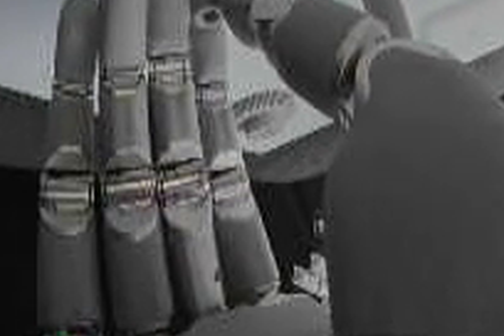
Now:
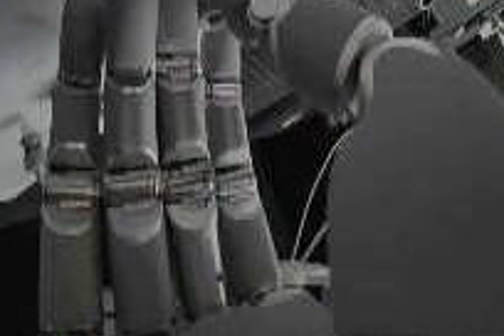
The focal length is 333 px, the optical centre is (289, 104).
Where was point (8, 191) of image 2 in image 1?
[265, 146]
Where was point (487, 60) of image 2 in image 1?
out of view
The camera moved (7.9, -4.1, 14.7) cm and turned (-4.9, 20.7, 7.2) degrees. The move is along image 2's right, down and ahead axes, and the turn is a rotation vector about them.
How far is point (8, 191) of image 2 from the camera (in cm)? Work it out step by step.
Match in image 1: (265, 146)
Lens distortion: too large to triangulate
Depth by eye ≈ 22.7 cm
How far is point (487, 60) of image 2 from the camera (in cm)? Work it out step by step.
Match in image 1: out of view, so can't triangulate
Depth by eye ≈ 116.0 cm
